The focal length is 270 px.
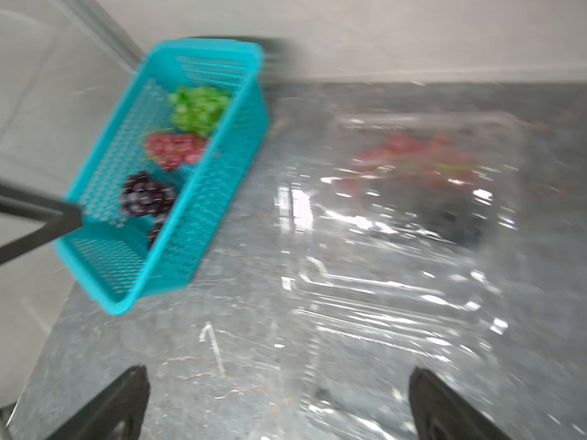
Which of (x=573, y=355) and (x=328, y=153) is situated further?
(x=328, y=153)

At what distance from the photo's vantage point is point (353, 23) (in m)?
0.339

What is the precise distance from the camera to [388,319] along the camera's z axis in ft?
0.921

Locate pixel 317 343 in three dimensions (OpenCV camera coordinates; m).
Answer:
(0.026, 0.128, 0.299)

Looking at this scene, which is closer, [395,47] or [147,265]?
[147,265]

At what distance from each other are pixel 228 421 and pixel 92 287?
0.736 feet

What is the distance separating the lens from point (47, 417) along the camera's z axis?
1.380 ft

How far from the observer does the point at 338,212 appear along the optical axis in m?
0.339

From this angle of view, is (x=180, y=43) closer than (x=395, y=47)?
No

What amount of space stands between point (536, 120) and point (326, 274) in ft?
0.860

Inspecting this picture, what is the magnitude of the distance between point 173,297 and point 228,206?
5.99 inches

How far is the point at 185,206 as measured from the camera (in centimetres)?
30.3

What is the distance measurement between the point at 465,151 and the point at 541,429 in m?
0.240

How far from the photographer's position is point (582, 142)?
0.268 meters

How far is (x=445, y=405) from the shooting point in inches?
3.06

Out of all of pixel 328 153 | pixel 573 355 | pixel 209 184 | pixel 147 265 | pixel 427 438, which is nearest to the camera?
pixel 427 438

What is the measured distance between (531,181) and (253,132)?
32.1 centimetres

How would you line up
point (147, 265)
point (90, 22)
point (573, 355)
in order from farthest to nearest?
1. point (90, 22)
2. point (147, 265)
3. point (573, 355)

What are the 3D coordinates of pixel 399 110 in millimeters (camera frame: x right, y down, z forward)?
(134, -128, 351)

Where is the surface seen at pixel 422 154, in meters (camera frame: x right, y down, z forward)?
(0.149, -0.071, 0.322)

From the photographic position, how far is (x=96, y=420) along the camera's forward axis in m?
0.060

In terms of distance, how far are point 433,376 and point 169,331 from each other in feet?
1.261

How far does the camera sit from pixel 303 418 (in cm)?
28.0
